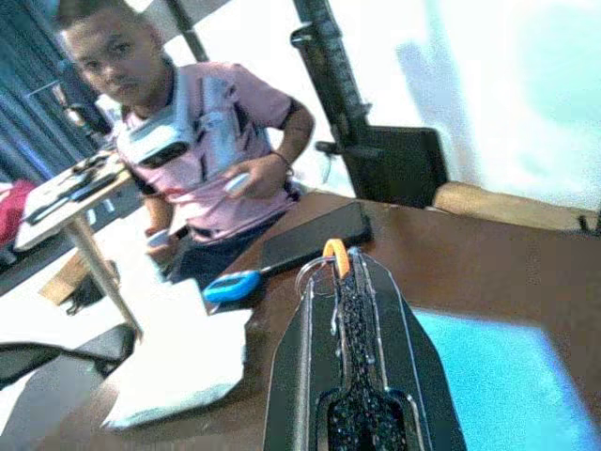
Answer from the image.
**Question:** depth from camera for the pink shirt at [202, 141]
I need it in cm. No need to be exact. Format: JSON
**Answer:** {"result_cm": 91}

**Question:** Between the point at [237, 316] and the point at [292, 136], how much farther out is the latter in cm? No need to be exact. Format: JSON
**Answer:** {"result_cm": 56}

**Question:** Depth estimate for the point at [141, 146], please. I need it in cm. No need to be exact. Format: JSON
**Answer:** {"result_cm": 89}

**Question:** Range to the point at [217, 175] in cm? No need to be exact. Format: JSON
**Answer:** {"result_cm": 95}

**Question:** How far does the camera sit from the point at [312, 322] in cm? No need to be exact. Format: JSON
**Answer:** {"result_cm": 8}

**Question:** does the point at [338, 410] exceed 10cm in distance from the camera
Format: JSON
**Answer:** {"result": false}

